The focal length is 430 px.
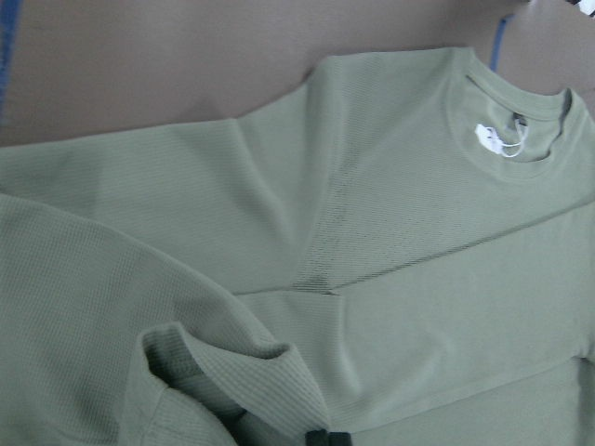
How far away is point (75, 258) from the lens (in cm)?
23.1

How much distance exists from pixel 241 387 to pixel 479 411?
1.372ft

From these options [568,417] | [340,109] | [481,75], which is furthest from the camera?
[568,417]

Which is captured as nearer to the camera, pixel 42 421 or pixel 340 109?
pixel 42 421

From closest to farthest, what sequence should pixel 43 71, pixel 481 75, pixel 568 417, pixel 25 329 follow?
pixel 25 329
pixel 43 71
pixel 481 75
pixel 568 417

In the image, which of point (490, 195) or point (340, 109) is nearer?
point (340, 109)

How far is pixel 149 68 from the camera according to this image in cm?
29.2

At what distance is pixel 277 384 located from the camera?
152 millimetres

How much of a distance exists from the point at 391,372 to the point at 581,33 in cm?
48.4

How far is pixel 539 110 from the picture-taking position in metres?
0.505

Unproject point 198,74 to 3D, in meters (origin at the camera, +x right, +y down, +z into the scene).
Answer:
(-0.071, -0.108, 0.309)

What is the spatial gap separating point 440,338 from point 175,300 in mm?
318

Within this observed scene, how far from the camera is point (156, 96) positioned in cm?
29.5

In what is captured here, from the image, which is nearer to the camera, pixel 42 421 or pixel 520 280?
pixel 42 421

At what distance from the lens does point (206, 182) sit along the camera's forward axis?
12.40 inches

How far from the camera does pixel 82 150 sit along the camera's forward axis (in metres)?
0.275

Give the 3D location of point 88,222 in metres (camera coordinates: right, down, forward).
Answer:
(-0.112, -0.002, 0.231)

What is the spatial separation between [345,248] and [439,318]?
13.8 cm

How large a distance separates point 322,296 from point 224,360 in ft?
0.713

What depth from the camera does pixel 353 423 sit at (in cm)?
38.5

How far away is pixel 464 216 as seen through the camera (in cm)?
44.9

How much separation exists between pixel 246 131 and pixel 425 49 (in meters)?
0.205

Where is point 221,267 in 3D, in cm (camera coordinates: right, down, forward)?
(-5.7, 3.1, 32.3)
